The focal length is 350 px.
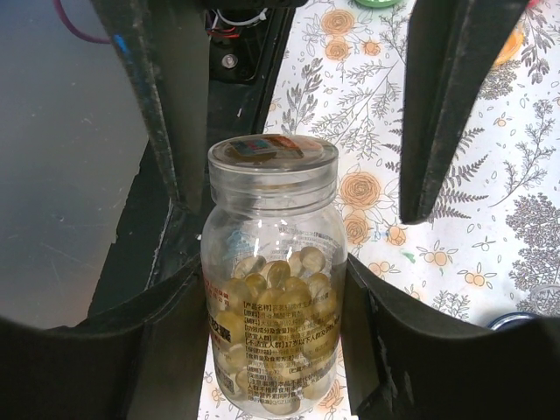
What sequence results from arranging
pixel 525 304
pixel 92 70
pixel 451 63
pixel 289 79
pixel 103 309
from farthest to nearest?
pixel 92 70 → pixel 289 79 → pixel 103 309 → pixel 525 304 → pixel 451 63

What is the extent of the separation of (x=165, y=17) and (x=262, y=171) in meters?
0.044

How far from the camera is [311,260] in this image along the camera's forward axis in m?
0.102

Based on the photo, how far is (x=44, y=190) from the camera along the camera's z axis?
400 mm

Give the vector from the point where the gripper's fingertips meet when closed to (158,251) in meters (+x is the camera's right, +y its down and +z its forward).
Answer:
(-0.125, 0.020, 0.206)

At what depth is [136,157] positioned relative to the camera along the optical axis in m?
0.394

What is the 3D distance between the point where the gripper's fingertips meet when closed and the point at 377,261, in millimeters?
198

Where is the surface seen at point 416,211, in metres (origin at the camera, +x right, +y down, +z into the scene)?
(0.038, -0.001, 0.096)

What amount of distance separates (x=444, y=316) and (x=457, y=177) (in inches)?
11.62

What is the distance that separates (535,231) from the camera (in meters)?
0.310

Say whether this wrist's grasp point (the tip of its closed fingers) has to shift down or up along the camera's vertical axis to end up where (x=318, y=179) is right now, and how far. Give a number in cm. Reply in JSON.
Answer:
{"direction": "up", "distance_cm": 2.8}

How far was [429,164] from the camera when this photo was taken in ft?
0.289

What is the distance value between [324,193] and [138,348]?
6.1cm

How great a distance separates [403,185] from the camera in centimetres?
10.1

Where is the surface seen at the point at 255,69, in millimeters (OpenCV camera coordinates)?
(-30, -169, 402)

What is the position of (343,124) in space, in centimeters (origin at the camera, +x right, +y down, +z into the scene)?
(6.8, -9.6, 36.8)

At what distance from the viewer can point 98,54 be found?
451mm

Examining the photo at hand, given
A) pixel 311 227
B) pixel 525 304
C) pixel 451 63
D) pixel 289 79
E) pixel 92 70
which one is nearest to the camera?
pixel 451 63

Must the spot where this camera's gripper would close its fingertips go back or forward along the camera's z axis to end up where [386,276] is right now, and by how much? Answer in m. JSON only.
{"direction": "forward", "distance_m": 0.167}

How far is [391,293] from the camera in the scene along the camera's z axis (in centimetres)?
9.6

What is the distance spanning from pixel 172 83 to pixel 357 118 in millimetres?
308

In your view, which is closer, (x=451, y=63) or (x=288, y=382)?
(x=451, y=63)

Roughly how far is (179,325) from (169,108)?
0.058 m

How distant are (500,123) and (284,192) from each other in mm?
346

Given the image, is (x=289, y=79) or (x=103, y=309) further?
(x=289, y=79)

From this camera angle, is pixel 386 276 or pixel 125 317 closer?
pixel 125 317

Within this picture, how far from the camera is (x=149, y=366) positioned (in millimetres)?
72
